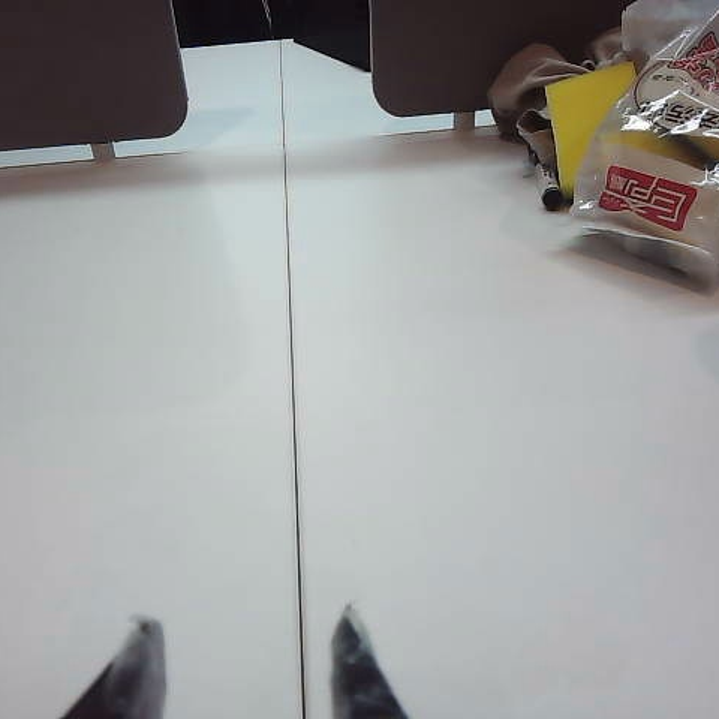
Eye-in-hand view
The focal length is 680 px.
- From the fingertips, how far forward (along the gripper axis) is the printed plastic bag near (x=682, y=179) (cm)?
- About 35.9 cm.
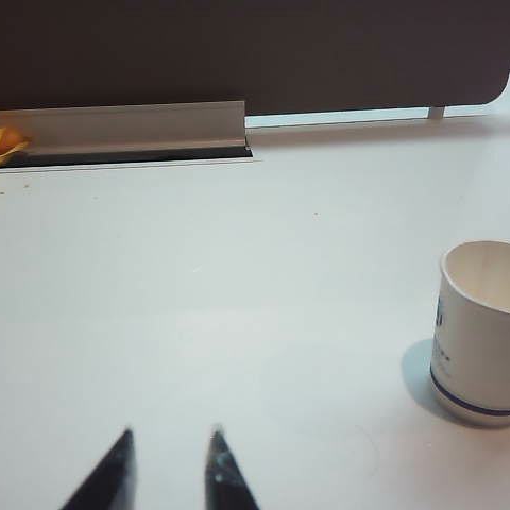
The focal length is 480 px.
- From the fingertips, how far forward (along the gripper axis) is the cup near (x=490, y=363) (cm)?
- About 12.5 cm.
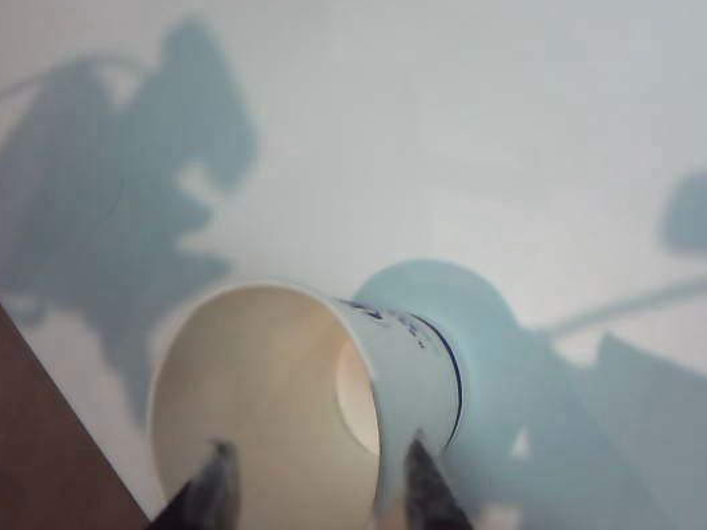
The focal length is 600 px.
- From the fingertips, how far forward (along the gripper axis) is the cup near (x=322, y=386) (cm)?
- About 10.0 cm.
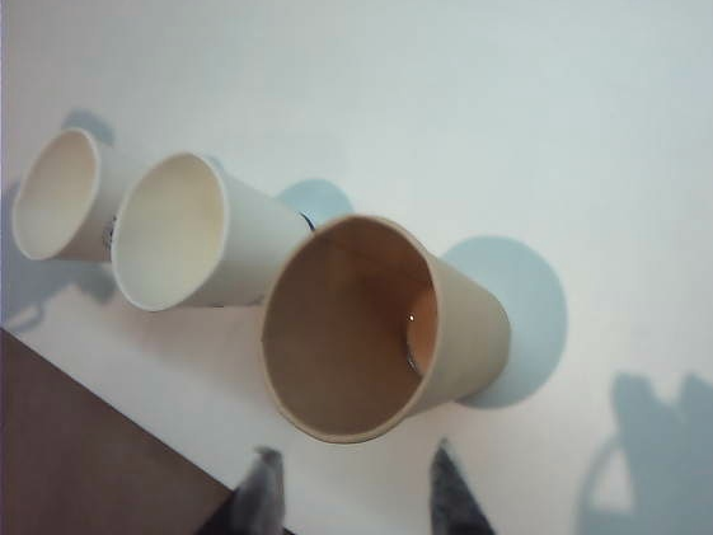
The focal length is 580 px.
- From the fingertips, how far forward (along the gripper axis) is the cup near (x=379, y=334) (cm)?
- About 13.7 cm.
